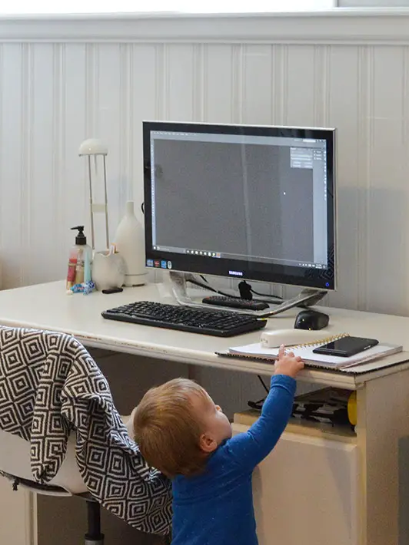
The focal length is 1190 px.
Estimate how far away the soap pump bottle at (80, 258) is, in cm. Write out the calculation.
Endpoints: (79, 225), (79, 292)
Real size ≈ 18.2 cm
Size in pixels = 292 − 225 = 67 px
Depth = focal length × real size ÷ size in pixels = 1190 × 18.2 ÷ 67 = 323.3 cm
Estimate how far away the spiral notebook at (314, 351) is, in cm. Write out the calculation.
Endpoints: (216, 352), (399, 352)
Real size ≈ 37.1 cm
Size in pixels = 399 − 216 = 183 px
Depth = focal length × real size ÷ size in pixels = 1190 × 37.1 ÷ 183 = 241.3 cm
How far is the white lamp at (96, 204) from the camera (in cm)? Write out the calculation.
Endpoints: (92, 138), (94, 250)
Real size ≈ 29.8 cm
Size in pixels = √((94 − 92)² + (250 − 138)²) = 112 px
Depth = focal length × real size ÷ size in pixels = 1190 × 29.8 ÷ 112 = 316.6 cm
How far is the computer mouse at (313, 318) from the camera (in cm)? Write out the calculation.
Endpoints: (295, 318), (329, 321)
Real size ≈ 7.6 cm
Size in pixels = √((329 − 295)² + (321 − 318)²) = 34 px
Depth = focal length × real size ÷ size in pixels = 1190 × 7.6 ÷ 34 = 266.0 cm
